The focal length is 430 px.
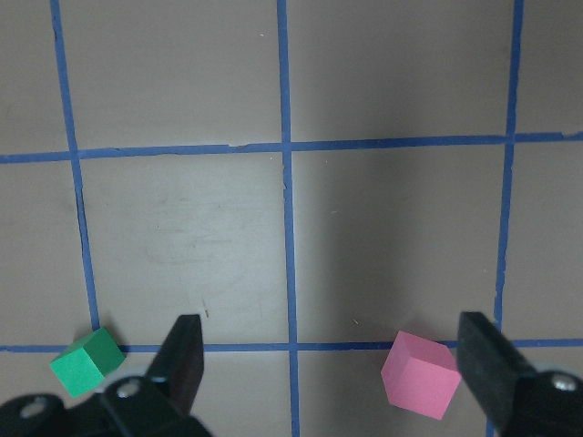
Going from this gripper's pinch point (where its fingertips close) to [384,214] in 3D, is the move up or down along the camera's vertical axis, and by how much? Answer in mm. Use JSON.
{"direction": "up", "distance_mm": 42}

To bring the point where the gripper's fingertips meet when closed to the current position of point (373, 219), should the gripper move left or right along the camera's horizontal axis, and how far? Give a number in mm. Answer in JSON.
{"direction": "right", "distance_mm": 73}

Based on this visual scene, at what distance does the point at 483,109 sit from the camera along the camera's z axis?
45.0 cm

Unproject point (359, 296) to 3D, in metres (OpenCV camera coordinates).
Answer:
(0.070, 0.092, 0.496)

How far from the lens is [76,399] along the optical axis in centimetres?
53.2

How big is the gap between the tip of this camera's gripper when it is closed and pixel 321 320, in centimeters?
35.5

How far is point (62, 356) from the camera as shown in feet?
1.536

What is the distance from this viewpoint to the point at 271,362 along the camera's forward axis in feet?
1.695

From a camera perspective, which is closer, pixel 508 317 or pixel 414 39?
pixel 414 39

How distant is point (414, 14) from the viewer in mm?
435

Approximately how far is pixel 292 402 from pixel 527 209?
0.357 meters

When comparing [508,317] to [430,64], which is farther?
[508,317]

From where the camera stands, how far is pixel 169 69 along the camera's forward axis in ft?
1.490

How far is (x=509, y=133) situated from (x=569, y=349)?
26.6 centimetres

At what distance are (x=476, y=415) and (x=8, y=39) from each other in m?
0.688

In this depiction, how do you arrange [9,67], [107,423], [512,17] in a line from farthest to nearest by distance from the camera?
[9,67]
[512,17]
[107,423]

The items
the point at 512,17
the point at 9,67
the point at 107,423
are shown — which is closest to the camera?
the point at 107,423

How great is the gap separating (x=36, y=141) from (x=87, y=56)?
112mm

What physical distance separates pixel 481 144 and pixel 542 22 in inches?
5.26

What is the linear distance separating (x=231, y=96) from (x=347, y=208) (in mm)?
175

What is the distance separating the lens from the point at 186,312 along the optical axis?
508mm

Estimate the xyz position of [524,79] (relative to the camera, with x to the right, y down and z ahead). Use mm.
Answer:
(235, -144, 443)

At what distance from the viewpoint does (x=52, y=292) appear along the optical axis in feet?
1.671

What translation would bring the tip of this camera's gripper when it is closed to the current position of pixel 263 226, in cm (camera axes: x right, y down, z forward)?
(-5.1, -2.9, 32.5)

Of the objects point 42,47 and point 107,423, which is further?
point 42,47

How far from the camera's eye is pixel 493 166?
1.512 ft

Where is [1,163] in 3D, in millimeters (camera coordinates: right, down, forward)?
(-337, -61, 481)
